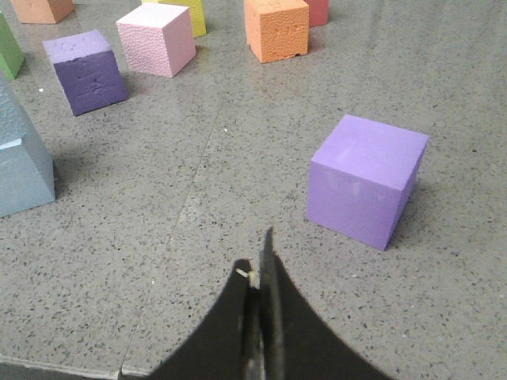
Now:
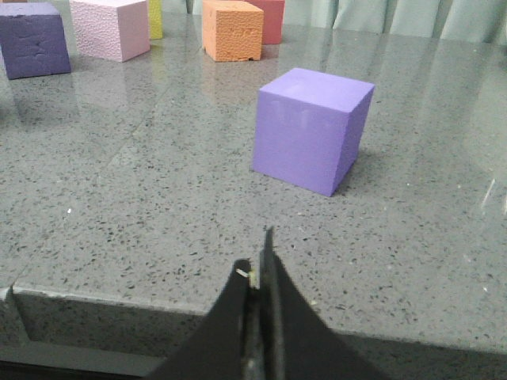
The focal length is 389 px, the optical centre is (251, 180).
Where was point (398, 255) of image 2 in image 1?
[450, 324]
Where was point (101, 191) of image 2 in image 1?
[176, 257]
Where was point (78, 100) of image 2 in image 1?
[139, 139]
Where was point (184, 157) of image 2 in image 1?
[243, 206]
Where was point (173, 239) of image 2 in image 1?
hidden
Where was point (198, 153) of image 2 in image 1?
[255, 201]
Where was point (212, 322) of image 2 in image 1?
on the gripper
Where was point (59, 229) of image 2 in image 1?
[148, 305]
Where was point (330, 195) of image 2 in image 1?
[384, 249]
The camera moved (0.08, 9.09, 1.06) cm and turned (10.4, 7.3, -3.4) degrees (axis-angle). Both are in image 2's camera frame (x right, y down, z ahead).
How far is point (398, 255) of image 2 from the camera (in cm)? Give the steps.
In image 1: (450, 324)
Lens distortion: small
With the camera's turn undone = (450, 324) rotated by (-10.4, -7.3, 3.4) degrees = (394, 411)
Shift in y = 411 - 255 = 156 px
Pixels from centre = 411 - 180 = 231 px
Depth = (focal length * move down - pixels from centre * move ahead) / shift = (389 * 9.09 - 231 * 1.06) / 156 = (3536.01 - 244.86) / 156 = 3291.15 / 156 = 21.1 cm
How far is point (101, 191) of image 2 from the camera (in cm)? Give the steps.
In image 1: (176, 257)
Lens distortion: small
With the camera's turn undone = (176, 257) rotated by (-10.4, -7.3, 3.4) degrees = (110, 332)
Shift in y = 332 - 191 = 141 px
Pixels from centre = 332 - 180 = 152 px
Depth = (focal length * move down - pixels from centre * move ahead) / shift = (389 * 9.09 - 152 * 1.06) / 141 = (3536.01 - 161.12) / 141 = 3374.89 / 141 = 23.9 cm
